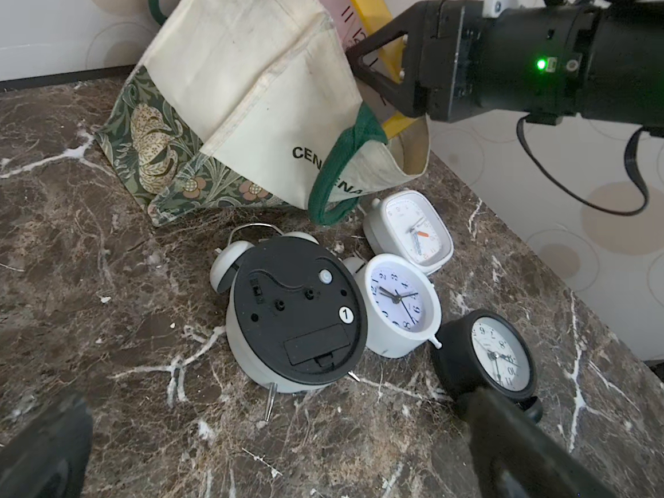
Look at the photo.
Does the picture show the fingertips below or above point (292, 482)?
The fingertips appear above point (292, 482) in the picture.
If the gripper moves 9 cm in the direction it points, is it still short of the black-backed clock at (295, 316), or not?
yes
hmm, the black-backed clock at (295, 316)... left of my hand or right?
For the black-backed clock at (295, 316), it's right.
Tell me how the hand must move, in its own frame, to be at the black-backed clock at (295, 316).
Go 1.2 cm right, 13.1 cm down and 16.9 cm forward.
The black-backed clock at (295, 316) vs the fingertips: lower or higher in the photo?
In the photo, the black-backed clock at (295, 316) appears higher than the fingertips.
